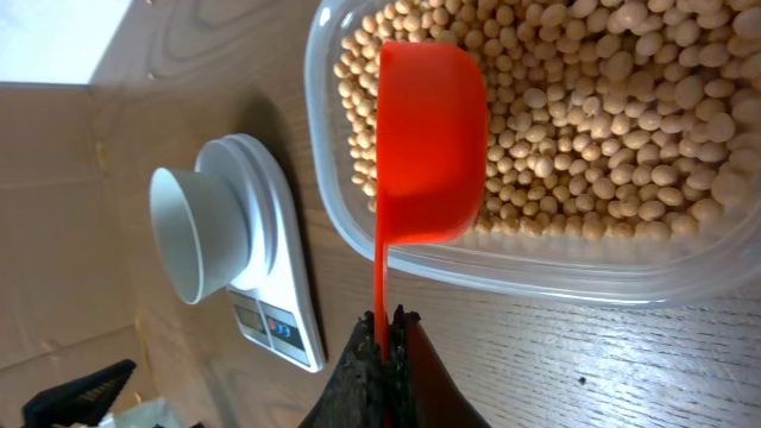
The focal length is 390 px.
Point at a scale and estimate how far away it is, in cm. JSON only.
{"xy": [268, 291], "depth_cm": 35.8}
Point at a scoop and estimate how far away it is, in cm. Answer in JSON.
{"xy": [432, 90], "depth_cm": 9.6}
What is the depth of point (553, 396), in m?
0.20
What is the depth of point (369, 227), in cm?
17.2
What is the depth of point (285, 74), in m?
0.31
